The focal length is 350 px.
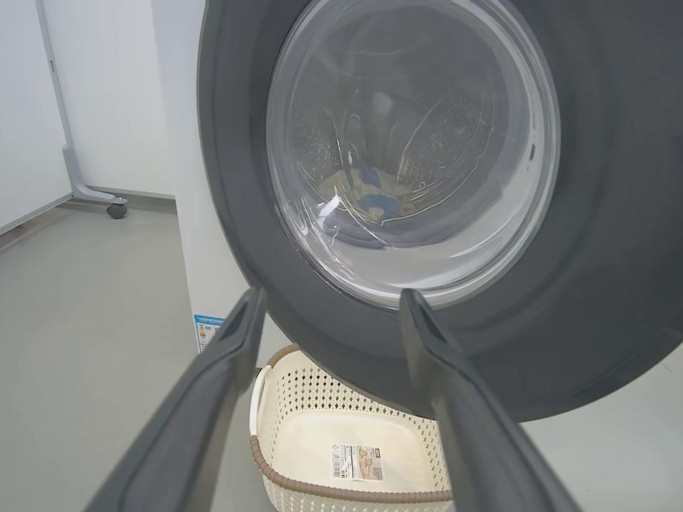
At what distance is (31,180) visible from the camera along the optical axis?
1032mm

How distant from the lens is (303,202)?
1.624 ft

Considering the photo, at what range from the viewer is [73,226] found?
3.773 ft

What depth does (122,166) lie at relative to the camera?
1175 millimetres

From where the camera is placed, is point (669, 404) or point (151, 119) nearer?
point (669, 404)

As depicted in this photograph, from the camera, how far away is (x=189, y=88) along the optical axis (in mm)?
433

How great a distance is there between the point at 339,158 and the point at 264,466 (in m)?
0.39

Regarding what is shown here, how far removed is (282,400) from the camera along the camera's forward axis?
58.5cm

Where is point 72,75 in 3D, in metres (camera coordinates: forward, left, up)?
(1.029, 0.852, 0.573)

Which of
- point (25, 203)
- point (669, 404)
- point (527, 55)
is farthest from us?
point (25, 203)

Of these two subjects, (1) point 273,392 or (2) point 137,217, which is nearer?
(1) point 273,392

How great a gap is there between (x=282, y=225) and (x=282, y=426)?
34.7cm

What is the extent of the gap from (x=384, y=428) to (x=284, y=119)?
0.52 metres

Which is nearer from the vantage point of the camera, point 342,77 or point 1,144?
point 342,77

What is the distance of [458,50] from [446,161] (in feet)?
0.44

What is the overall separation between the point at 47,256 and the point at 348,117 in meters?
1.04

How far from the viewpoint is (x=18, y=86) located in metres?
0.93

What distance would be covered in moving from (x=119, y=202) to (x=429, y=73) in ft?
4.04

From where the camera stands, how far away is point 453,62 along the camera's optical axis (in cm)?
40.2

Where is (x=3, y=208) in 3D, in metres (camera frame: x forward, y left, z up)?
(0.957, 0.995, 0.141)

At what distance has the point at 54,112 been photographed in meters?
1.06

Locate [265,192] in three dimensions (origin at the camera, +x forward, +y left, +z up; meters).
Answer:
(0.456, 0.101, 0.084)

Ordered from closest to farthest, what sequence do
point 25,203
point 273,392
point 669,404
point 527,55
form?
1. point 527,55
2. point 273,392
3. point 669,404
4. point 25,203
